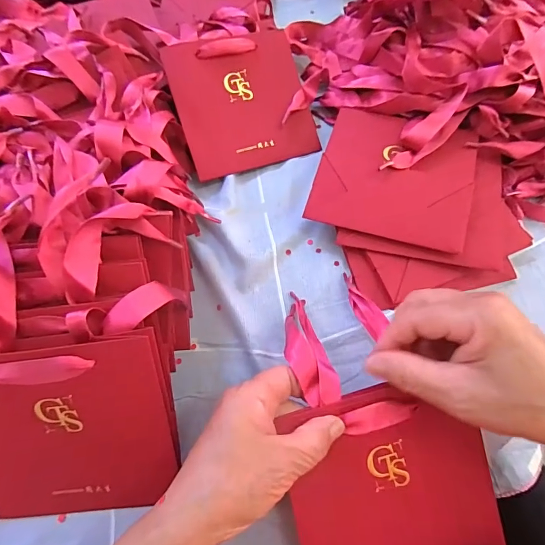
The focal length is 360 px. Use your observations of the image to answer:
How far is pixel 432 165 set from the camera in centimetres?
33.8

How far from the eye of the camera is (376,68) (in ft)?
1.282

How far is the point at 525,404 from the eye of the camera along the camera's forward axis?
184 mm

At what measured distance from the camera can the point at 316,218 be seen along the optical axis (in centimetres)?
33.4

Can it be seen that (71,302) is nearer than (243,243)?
Yes

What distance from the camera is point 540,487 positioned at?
0.378 m

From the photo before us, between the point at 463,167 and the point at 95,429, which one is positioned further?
the point at 463,167

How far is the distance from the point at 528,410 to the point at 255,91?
0.370 m

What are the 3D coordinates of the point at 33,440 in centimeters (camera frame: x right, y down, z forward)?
(-16.1, 11.4, 24.4)

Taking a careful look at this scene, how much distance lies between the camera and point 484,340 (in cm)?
19.5

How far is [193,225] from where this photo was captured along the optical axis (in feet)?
1.199

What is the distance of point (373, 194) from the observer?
332 mm

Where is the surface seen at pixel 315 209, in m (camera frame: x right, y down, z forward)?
(0.040, -0.058, 0.335)

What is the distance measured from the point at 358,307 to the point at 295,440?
0.433 feet

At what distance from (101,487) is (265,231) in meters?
0.246

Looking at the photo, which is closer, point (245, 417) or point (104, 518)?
point (245, 417)

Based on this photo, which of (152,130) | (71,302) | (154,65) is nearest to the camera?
(71,302)

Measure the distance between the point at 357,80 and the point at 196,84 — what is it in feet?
0.573

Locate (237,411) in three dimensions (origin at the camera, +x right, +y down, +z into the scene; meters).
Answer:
(-0.020, 0.082, 0.212)

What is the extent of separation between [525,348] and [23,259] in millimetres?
321

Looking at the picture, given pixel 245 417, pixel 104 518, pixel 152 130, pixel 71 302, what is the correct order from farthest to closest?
pixel 152 130 → pixel 104 518 → pixel 71 302 → pixel 245 417

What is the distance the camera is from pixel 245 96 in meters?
0.391

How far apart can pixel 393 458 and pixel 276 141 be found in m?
0.316
